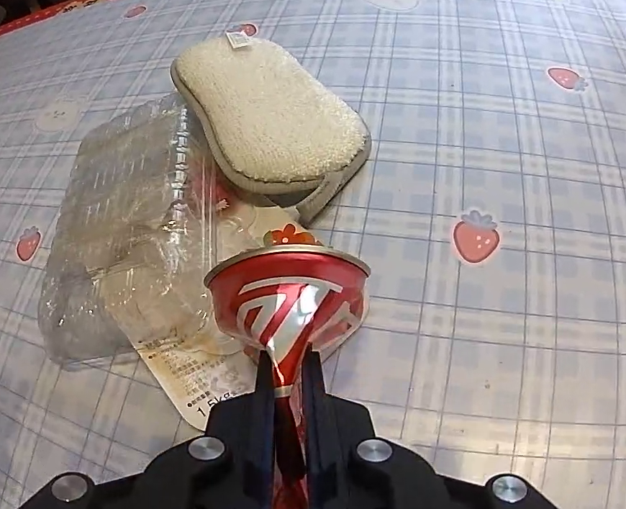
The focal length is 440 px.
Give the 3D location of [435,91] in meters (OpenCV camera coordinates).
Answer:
(0.083, -0.109, 0.275)

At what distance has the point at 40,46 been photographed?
45.5 cm

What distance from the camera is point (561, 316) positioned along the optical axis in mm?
189

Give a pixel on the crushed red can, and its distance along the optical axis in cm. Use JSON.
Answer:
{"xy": [291, 300], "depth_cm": 11.9}

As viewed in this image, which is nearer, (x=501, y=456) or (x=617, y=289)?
(x=501, y=456)

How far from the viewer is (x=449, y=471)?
16.7cm

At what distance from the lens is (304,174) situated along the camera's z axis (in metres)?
0.24

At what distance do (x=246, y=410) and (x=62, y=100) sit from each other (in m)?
0.40

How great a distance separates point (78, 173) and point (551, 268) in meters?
0.30

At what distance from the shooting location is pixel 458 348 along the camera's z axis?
19.3cm

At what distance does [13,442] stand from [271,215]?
8.26 inches

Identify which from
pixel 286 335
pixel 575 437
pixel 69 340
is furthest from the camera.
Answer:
pixel 69 340

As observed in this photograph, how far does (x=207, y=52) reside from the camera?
279 millimetres

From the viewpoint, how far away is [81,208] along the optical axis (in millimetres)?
253

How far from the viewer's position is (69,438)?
0.20 m

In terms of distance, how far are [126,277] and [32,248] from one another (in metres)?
0.12

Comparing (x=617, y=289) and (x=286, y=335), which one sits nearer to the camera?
(x=286, y=335)

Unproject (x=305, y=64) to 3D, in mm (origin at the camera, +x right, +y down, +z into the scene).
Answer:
(-4, -142, 311)

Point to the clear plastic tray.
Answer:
[125,240]
